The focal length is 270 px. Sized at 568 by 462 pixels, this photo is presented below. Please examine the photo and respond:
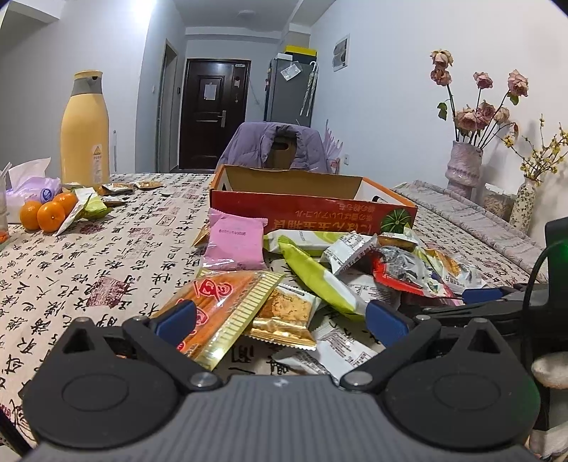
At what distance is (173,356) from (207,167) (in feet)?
16.263

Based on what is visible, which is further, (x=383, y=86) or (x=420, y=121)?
(x=383, y=86)

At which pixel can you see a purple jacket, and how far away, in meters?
(248, 145), 1.289 meters

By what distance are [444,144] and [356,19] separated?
162.7cm

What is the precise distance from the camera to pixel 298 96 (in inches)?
114.56

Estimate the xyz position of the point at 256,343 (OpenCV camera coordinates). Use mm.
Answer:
(-20, 84, 199)

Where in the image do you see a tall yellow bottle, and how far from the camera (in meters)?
[85,132], 0.462 meters

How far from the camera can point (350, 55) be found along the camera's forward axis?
1891mm

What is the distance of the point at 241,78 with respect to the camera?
4.161 metres

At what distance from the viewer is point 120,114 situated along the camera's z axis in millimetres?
2186

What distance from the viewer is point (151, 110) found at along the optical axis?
2728mm

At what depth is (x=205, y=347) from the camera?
0.149 meters

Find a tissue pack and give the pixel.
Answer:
(32,185)

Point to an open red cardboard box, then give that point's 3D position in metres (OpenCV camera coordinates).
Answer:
(312, 210), at (0.043, -0.037, 0.370)

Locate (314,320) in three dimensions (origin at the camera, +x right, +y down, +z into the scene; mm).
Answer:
(29, 75, 230)

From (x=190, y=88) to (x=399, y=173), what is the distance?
165.62 inches

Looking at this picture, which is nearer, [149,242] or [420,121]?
[149,242]

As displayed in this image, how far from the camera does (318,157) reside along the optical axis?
1.364 metres

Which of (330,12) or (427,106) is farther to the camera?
(330,12)

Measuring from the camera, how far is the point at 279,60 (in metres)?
2.684

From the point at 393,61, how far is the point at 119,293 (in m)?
1.813

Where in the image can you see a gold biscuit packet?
(288, 313)
